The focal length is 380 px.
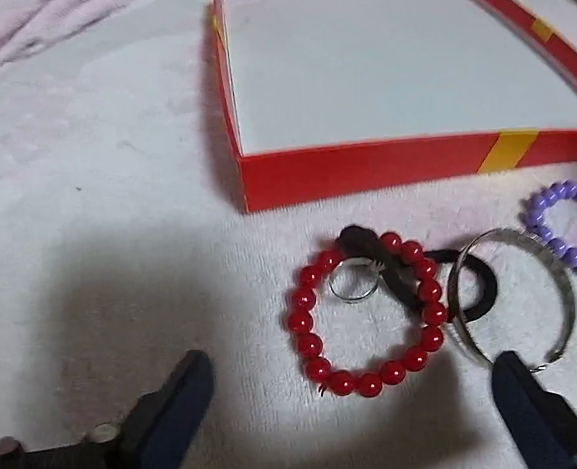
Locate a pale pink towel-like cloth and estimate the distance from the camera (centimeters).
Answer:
(38, 210), 18.6 centimeters

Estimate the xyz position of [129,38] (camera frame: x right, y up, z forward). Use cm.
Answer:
(-15.3, 18.0, 29.8)

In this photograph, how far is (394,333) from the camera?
0.439 ft

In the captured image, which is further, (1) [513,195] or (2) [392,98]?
(2) [392,98]

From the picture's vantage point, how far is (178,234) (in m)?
0.168

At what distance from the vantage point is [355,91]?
207mm

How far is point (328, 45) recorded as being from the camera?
0.241 metres

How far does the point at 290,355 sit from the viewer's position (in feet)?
0.438

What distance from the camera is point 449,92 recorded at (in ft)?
0.676

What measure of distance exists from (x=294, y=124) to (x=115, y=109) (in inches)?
5.16

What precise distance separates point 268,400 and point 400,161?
0.109 m

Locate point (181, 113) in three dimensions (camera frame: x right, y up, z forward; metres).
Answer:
(-0.068, 0.074, 0.220)

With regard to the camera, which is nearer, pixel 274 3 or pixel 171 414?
pixel 171 414

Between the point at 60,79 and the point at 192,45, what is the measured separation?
0.122 metres

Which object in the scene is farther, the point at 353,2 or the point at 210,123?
the point at 353,2

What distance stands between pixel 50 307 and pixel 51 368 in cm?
2.9

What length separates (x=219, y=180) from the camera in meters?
0.185

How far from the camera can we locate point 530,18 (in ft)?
0.816
